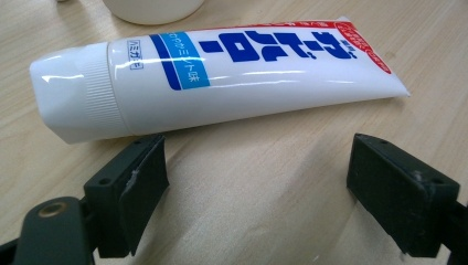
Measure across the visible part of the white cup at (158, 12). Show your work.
True span ≈ 5.0 cm
Endpoints: (112, 12), (193, 12)
Span in pixels = 193 - 112 = 81 px
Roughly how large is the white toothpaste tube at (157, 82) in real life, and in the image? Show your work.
True span ≈ 14.6 cm
Endpoints: (36, 100), (373, 51)
Span in pixels = √((373 - 36)² + (100 - 51)²) = 341 px
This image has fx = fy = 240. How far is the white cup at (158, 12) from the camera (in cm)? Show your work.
Depth = focal length × true span / span in pixels = 240 × 5.0 / 81 = 14.8 cm
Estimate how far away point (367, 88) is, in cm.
10.9
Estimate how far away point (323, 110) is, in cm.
12.2
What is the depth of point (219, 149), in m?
0.111
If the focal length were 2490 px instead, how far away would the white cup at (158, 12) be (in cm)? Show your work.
Depth = focal length × true span / span in pixels = 2490 × 5.0 / 81 = 153.7 cm
